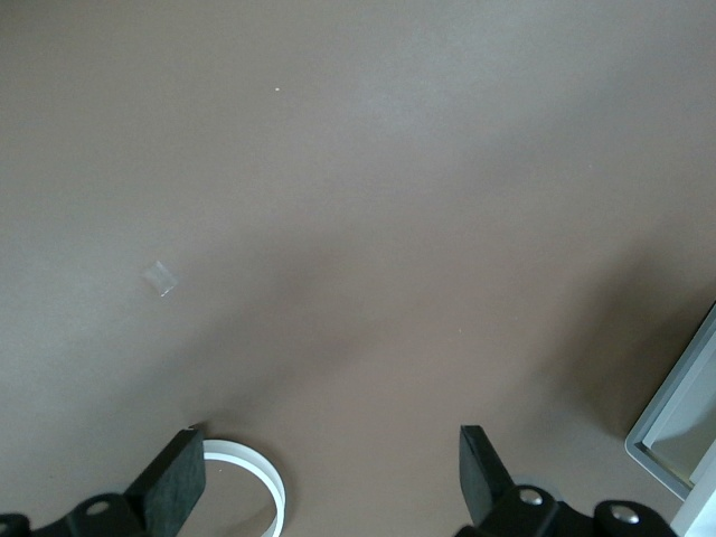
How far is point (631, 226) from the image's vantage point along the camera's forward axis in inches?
18.24

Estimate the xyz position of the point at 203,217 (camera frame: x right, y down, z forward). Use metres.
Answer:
(-0.153, -0.054, 0.417)

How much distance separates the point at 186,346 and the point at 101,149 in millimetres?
204

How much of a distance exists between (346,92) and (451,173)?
0.128 m

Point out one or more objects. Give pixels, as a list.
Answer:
- white ring (252, 477)

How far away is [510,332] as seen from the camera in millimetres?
477

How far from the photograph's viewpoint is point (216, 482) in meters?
0.481

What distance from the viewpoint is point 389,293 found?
45.3cm

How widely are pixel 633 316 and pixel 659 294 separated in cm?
3.7

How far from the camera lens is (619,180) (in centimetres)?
45.1

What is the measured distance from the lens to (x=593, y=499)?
1.770ft

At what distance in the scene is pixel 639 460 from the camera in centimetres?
49.1

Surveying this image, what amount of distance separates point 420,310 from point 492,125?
0.655ft

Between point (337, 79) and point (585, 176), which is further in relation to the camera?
point (585, 176)

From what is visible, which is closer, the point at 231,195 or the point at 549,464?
the point at 231,195

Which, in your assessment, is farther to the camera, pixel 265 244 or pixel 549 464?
pixel 549 464

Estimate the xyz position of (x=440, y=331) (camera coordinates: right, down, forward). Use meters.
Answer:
(0.085, 0.063, 0.468)

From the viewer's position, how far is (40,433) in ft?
1.470
